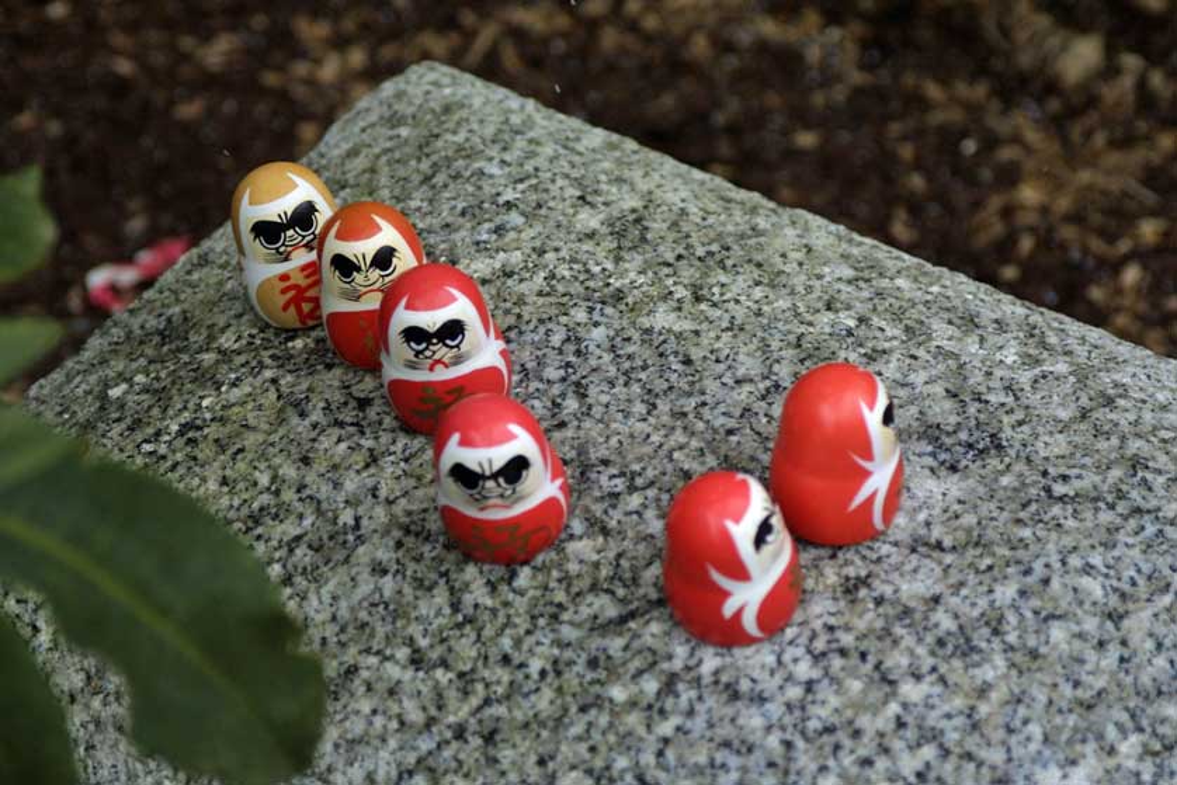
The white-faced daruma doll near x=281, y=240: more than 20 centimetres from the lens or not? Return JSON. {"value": true}
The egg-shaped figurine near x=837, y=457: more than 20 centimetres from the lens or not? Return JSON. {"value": true}
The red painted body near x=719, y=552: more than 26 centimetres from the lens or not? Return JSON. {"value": true}
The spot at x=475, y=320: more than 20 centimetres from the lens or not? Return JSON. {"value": true}
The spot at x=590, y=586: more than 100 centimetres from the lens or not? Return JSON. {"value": false}
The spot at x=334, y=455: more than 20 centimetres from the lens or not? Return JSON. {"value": true}
